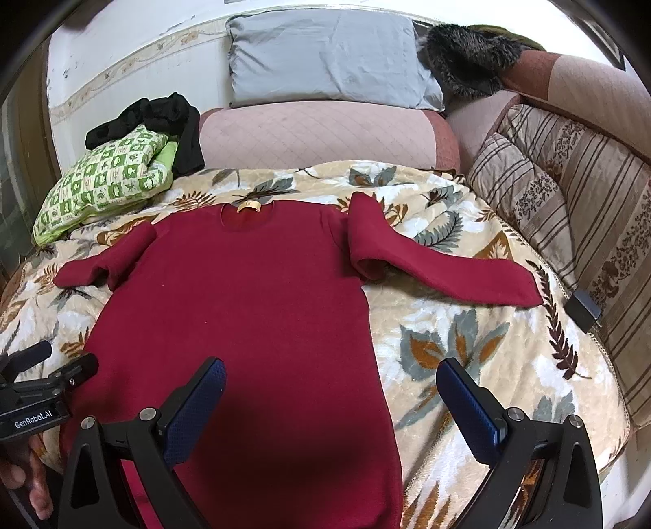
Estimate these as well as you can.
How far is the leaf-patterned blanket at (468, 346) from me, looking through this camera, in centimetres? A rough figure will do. roughly 24 centimetres
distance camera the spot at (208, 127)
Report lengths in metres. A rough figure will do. roughly 0.51 metres
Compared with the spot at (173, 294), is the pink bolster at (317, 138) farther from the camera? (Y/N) Y
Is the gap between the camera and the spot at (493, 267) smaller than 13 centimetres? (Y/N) N
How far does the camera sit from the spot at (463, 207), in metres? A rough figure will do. roughly 0.46 metres
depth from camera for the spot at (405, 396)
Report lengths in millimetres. roughly 204 millimetres
